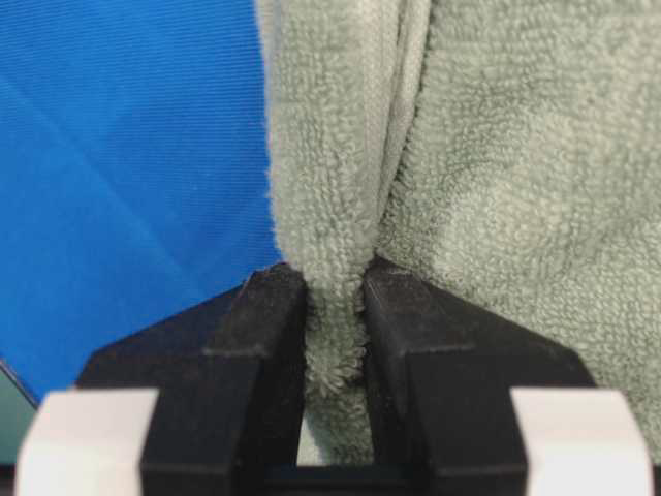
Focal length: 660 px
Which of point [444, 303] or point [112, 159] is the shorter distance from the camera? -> point [444, 303]
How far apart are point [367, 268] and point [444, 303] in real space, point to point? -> ~27 mm
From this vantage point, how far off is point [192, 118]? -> ~225 mm
